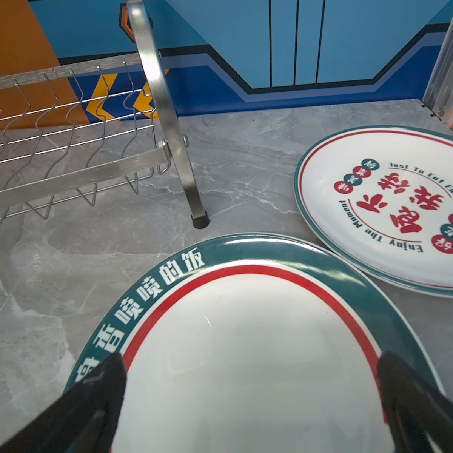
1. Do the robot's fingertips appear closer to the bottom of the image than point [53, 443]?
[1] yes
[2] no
2
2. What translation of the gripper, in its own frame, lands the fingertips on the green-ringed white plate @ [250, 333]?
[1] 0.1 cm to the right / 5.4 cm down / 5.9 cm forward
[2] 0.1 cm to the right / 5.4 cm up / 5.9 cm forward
1
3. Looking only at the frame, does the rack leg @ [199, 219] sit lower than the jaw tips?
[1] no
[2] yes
1
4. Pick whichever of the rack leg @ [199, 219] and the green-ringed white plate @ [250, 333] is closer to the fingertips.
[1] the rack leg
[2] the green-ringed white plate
2
